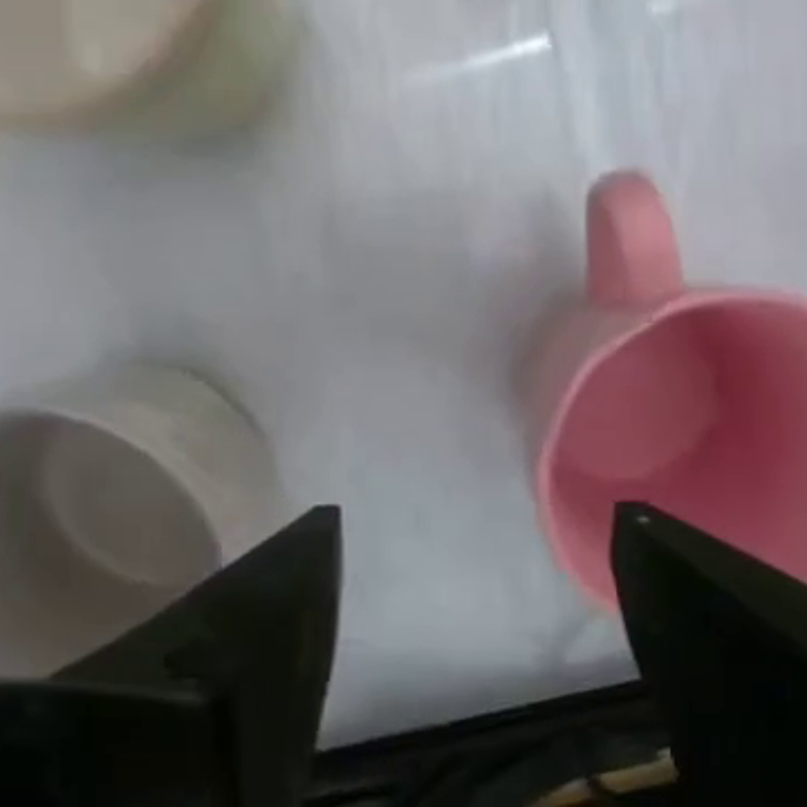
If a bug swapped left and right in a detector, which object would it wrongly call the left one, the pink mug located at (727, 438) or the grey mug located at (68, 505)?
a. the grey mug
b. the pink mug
b. the pink mug
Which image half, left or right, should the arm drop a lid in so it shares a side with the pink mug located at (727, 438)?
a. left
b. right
b. right
